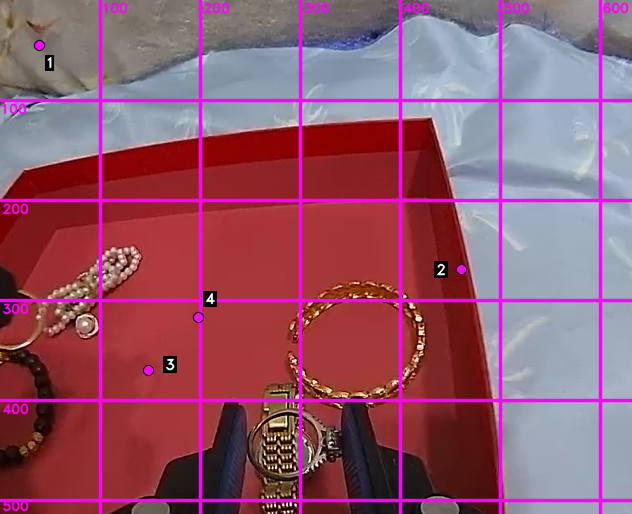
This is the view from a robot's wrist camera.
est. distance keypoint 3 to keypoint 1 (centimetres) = 39.8
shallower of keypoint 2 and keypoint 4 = keypoint 2
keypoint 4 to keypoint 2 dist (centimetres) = 12.1
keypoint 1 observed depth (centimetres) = 41.6
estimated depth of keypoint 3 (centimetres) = 20.6
